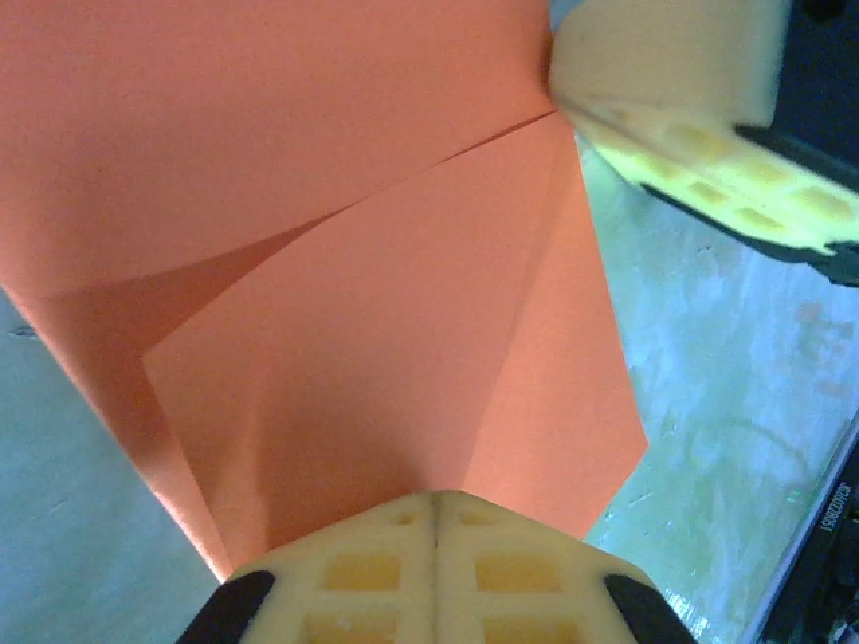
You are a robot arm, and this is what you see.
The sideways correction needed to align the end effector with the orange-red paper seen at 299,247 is 1.9 cm to the left.
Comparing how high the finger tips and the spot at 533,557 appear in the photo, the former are higher.
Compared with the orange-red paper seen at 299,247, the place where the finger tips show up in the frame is lower.
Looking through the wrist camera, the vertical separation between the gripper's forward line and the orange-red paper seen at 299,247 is 4.6 cm up.
